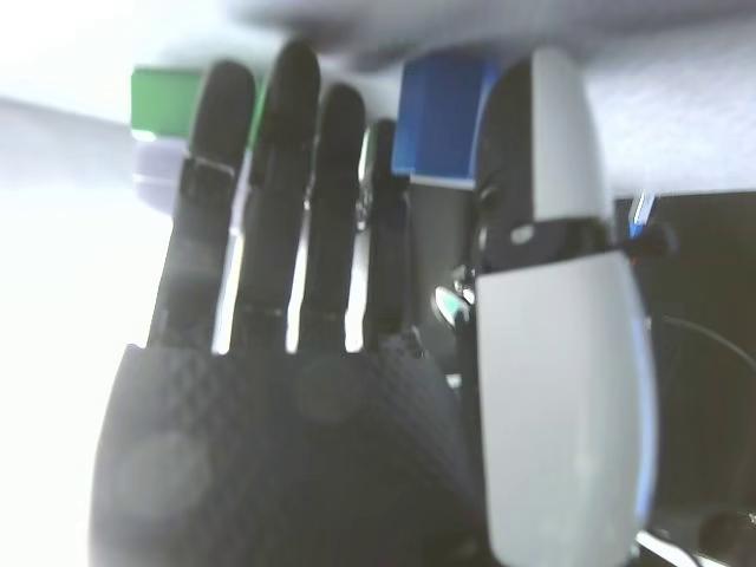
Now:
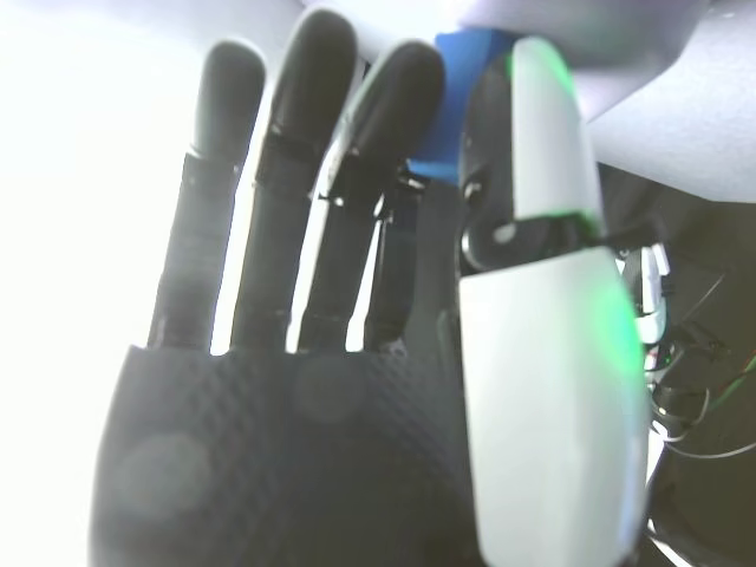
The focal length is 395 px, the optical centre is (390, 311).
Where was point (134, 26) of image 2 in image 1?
[29, 192]
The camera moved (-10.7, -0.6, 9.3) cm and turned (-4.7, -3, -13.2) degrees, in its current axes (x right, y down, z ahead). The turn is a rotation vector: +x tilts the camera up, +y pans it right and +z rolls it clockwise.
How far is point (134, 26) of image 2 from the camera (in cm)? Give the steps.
Same point in image 1: (29, 192)
Lens distortion: too large to triangulate
Estimated depth ~ 30.5 cm
